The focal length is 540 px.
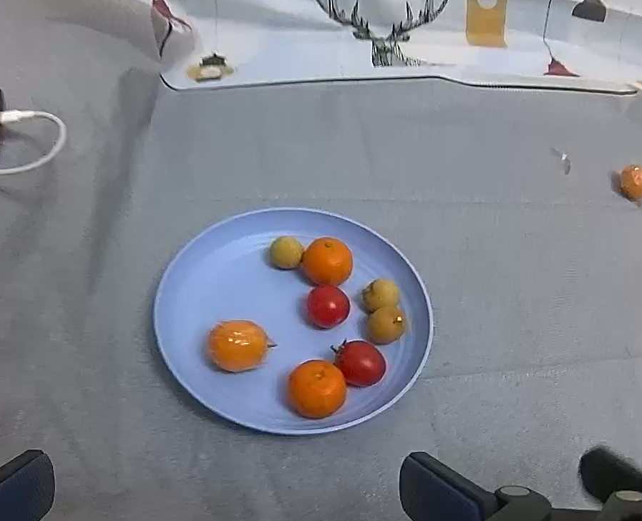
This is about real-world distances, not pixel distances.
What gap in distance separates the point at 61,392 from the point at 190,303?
125 mm

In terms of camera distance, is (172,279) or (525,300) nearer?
(172,279)

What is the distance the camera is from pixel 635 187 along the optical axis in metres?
0.524

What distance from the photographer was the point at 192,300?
38.5cm

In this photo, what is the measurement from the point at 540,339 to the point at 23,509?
39.3 centimetres

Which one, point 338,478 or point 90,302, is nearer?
point 338,478

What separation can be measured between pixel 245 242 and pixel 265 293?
50 millimetres

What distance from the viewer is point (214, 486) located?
1.005ft

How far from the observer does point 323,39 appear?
69.0 cm

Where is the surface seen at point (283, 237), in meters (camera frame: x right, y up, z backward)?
(-0.029, 0.018, -0.420)

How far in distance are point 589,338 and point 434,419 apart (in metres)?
0.168

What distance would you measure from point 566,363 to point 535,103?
1.237 ft

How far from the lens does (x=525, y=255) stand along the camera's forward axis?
465 mm

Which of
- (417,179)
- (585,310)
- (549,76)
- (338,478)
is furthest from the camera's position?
(549,76)

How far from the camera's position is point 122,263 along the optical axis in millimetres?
401

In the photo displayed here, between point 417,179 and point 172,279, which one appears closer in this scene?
point 172,279

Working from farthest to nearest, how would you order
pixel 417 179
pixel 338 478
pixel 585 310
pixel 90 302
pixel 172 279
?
pixel 417 179
pixel 585 310
pixel 172 279
pixel 90 302
pixel 338 478

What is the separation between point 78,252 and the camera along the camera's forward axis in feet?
1.152

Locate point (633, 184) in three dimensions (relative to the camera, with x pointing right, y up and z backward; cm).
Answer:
(35.6, 9.5, -52.5)

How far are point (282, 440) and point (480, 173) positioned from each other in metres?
0.348

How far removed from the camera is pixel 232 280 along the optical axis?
1.332ft

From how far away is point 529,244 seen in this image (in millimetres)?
474

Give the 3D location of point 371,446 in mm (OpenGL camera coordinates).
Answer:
(35, -120, -335)
